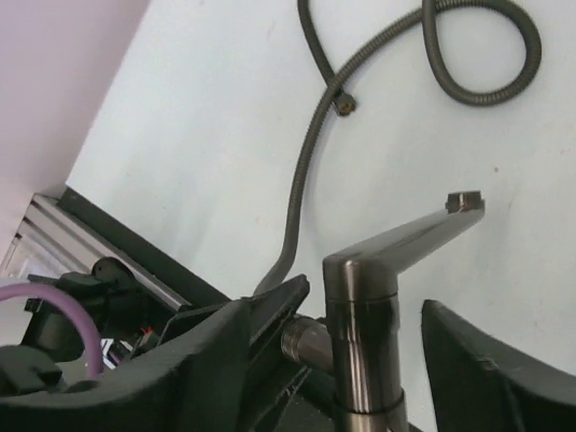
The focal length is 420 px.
> With respect to the picture, does the coiled black flexible hose near (424, 15) head down or up to reach the faucet near (354, 347)?
1. down
2. up
1. down
> On which side of the coiled black flexible hose near (424, 15) does the gripper appear in the picture, right or left?
1. right
2. left
2. left
> If the robot picked up the coiled black flexible hose near (424, 15) and set it down at the faucet near (354, 347), would the object move farther from the camera or closer to the camera?
1. farther
2. closer
2. closer
